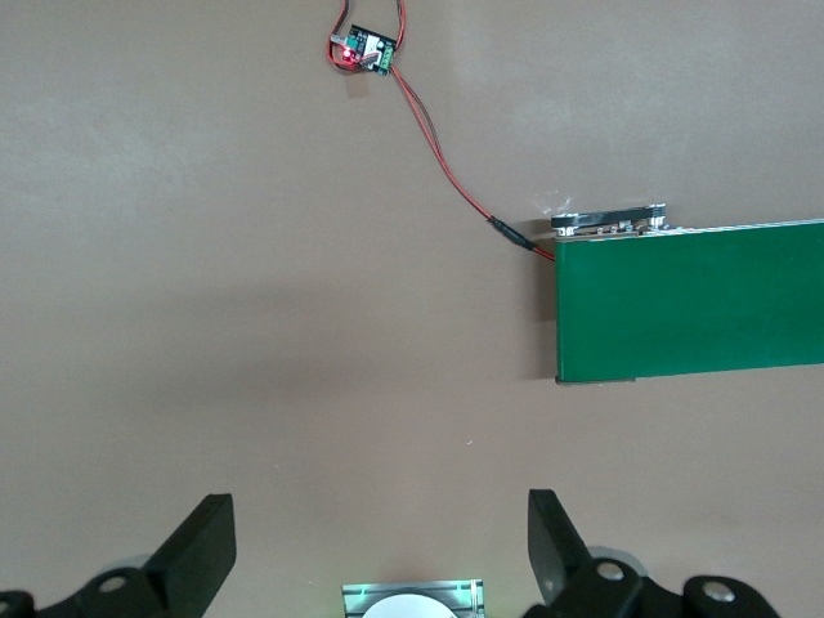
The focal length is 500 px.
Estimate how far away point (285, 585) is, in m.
0.69
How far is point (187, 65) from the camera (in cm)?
52.3
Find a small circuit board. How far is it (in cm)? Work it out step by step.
Pixel: (370, 50)
Edge pixels: (346, 41), (391, 59)
Size in the image = sqrt((391 - 346)^2 + (59 - 41)^2) = 48 px
Actual size ≈ 4.9 cm
Distance = focal length * actual size / size in the image = 500 * 4.9 / 48 = 51.0 cm
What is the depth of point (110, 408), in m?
0.63
